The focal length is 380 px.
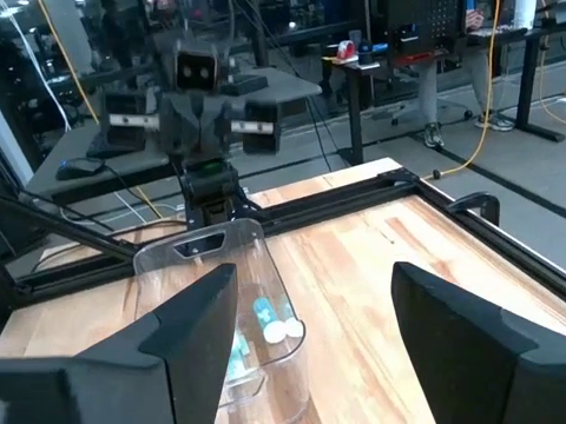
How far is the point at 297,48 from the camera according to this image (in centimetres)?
346.8

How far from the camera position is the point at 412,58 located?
2.197m

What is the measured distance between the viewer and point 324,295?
0.527 meters

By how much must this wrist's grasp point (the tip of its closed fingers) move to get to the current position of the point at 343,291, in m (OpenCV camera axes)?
(0.073, 0.091, 0.416)

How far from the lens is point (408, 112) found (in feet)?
11.917

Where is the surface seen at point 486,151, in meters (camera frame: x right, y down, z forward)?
(1.453, -0.435, 2.704)

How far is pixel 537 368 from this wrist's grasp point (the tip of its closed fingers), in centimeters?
6.1

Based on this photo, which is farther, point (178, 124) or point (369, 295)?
point (369, 295)

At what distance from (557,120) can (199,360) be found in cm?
367.3

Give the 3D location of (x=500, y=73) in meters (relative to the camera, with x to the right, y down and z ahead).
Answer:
(2.148, -1.370, 3.724)

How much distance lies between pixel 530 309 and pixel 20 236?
9.359 ft

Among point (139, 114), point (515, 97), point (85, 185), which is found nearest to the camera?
point (139, 114)

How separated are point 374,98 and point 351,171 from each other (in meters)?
3.154

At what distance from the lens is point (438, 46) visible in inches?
86.88

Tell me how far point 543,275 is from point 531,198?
1938 mm

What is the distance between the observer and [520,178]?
2.300 meters

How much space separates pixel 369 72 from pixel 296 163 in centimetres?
96.1

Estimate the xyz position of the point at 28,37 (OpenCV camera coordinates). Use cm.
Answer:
(-205.8, -141.8, 304.8)

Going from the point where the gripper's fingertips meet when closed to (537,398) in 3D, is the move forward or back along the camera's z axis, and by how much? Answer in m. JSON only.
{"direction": "back", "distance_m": 0.056}

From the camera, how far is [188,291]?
84mm

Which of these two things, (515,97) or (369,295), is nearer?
(369,295)

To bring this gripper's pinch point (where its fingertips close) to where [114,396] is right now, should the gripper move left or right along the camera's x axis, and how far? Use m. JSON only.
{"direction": "left", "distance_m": 0.030}

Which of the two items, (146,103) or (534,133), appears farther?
(534,133)

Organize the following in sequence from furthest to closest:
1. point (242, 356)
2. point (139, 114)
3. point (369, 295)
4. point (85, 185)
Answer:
point (85, 185), point (369, 295), point (242, 356), point (139, 114)

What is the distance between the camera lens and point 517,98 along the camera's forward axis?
3.397 m

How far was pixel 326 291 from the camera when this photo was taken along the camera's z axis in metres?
0.531

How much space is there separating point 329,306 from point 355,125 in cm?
237.5
